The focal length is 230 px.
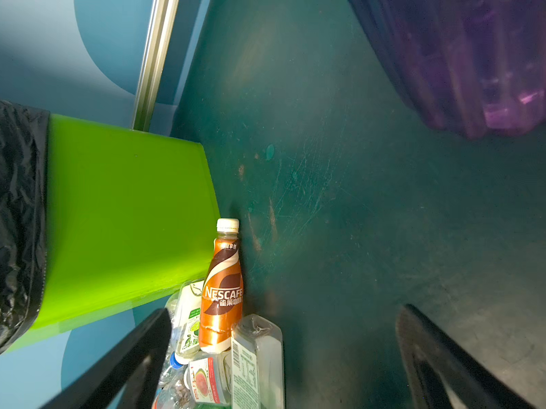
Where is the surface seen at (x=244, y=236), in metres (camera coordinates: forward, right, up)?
(0.351, -0.043, -0.044)

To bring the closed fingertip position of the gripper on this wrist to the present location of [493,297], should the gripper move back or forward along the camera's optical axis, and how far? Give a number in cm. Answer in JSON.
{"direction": "forward", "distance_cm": 5.1}

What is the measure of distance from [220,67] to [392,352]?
0.433 metres

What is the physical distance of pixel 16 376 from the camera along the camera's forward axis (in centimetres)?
70.4

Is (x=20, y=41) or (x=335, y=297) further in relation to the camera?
(x=20, y=41)

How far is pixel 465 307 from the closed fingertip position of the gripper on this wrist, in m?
0.146

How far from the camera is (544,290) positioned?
0.132 metres

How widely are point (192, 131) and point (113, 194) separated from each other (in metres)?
0.219

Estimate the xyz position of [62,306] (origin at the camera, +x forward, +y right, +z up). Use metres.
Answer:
(0.251, -0.221, -0.100)

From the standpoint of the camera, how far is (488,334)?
0.151 m

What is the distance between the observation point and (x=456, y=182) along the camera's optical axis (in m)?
0.158

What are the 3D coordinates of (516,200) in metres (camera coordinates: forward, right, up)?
(0.137, 0.148, 0.002)

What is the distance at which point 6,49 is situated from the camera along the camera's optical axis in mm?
348

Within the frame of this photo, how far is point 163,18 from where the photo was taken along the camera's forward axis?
366 mm

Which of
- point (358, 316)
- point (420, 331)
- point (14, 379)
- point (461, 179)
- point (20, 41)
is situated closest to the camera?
point (420, 331)

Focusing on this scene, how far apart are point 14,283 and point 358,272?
320 mm

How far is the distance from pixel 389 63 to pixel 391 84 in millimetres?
17

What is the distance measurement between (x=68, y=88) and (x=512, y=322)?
25.56 inches

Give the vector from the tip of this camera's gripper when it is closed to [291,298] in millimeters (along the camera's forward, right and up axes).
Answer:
(184, 21, -60)

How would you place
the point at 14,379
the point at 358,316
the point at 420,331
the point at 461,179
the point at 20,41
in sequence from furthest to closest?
the point at 14,379
the point at 20,41
the point at 358,316
the point at 461,179
the point at 420,331

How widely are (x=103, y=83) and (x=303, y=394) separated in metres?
0.579

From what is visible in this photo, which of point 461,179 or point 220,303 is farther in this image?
point 220,303

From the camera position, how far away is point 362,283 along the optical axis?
0.214 m

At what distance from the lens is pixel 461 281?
0.160 metres

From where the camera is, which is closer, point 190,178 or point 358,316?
point 358,316

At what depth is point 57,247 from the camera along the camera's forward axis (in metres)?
0.252

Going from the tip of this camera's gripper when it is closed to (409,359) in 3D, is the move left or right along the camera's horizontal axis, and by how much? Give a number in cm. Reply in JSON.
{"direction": "right", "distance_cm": 5.3}
